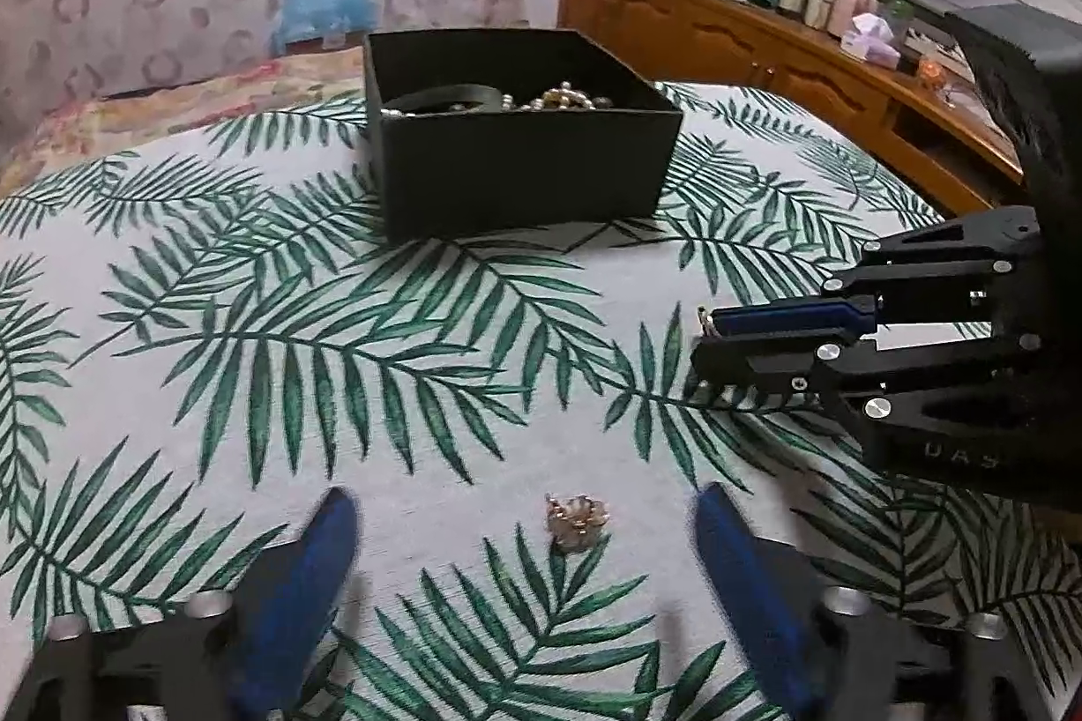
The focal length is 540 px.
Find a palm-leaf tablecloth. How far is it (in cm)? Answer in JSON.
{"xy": [397, 388], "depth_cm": 17.0}
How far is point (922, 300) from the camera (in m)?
0.150
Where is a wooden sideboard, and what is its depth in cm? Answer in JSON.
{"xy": [776, 35], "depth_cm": 117.2}
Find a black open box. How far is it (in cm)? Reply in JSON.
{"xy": [520, 141], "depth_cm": 19.9}
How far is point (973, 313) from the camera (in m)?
0.140
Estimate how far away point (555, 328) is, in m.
0.196
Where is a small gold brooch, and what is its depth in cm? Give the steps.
Position in the image: (578, 522)
Edge pixels: (576, 495), (580, 552)
Size in pixels = sqrt((580 - 576)**2 + (552 - 495)**2) = 57 px
Real size ~ 1.6 cm
Distance from the camera = focal length * real size / size in pixels = 540 * 1.6 / 57 = 15.2 cm
